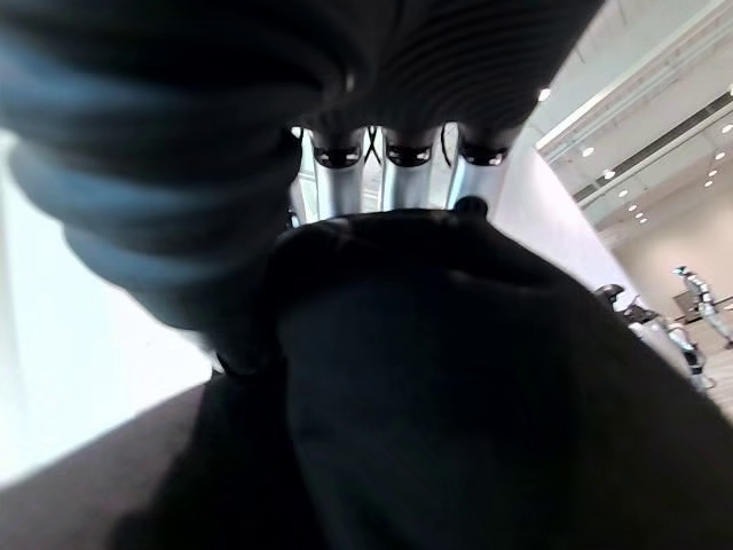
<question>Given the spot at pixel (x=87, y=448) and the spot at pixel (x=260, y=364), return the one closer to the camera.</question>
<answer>The spot at pixel (x=87, y=448), by the look of it.</answer>
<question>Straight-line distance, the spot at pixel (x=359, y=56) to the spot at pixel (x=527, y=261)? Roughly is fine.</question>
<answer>That's roughly 6 cm.</answer>
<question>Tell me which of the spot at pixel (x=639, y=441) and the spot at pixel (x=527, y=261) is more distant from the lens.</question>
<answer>The spot at pixel (x=527, y=261) is the more distant one.</answer>
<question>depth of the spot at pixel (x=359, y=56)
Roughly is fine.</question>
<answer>It's about 6 cm away.</answer>
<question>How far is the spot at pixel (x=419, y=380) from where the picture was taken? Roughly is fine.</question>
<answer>Approximately 7 cm.</answer>
